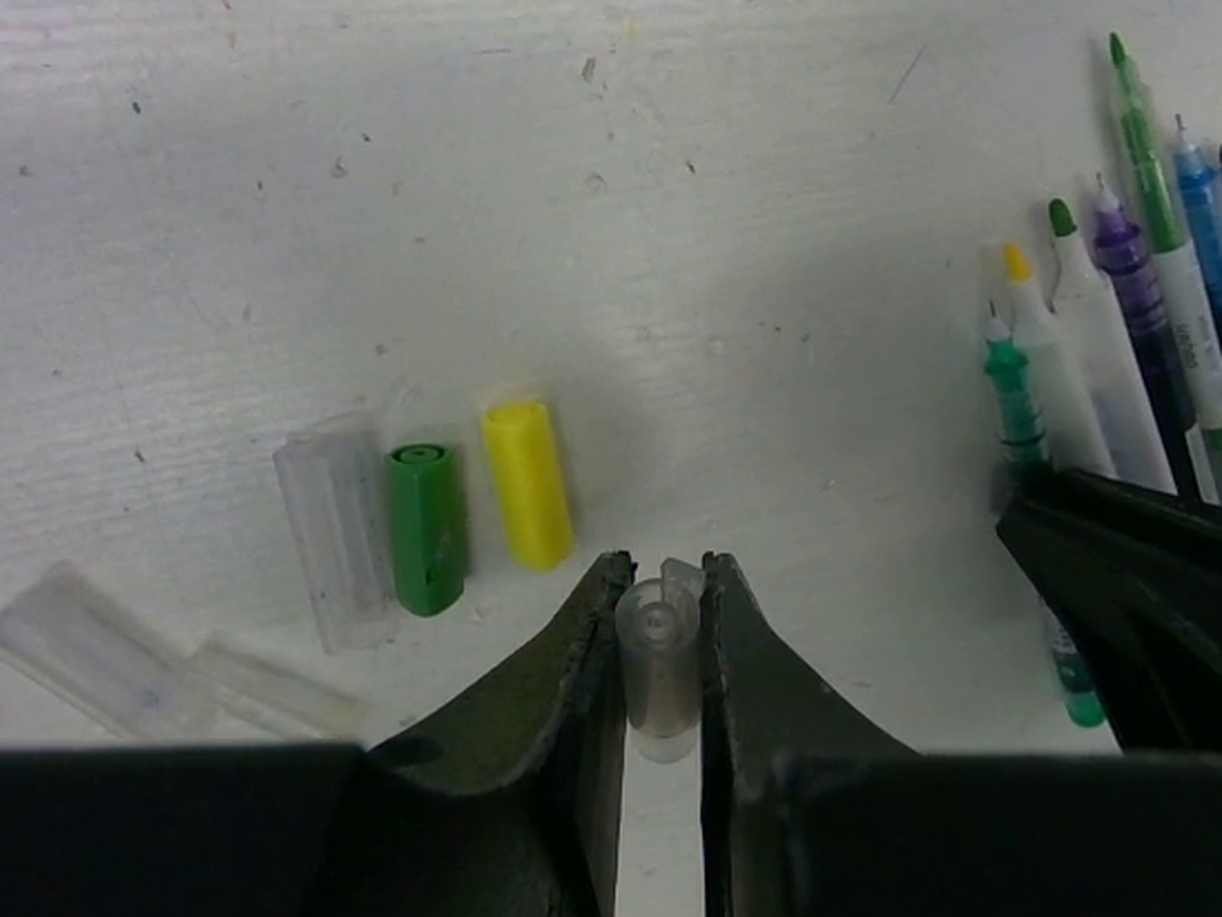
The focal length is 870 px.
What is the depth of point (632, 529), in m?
0.178
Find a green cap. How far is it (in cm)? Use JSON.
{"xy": [429, 525], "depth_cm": 15.8}
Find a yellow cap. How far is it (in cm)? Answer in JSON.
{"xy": [527, 485], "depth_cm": 16.1}
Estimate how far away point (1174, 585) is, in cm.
15.4
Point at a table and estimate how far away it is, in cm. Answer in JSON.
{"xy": [670, 150], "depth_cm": 15.3}
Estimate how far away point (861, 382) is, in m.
0.180
